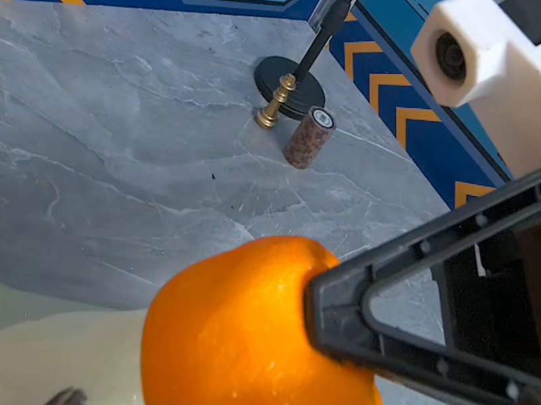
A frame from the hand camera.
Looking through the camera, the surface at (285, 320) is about 0.109 meters away.
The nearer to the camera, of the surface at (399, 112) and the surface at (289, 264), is the surface at (289, 264).
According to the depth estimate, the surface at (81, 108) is 0.474 meters from the camera.
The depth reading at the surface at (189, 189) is 0.481 meters.
